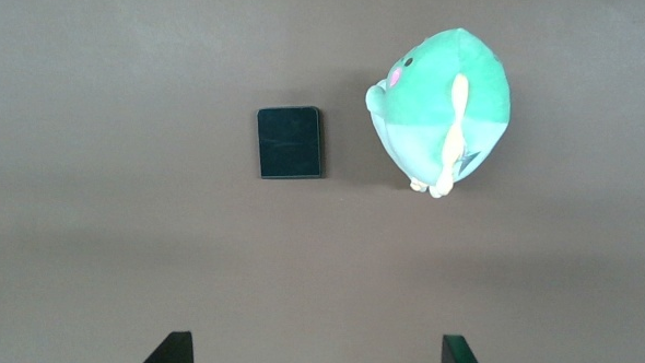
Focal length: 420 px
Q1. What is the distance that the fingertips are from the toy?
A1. 8.3 in

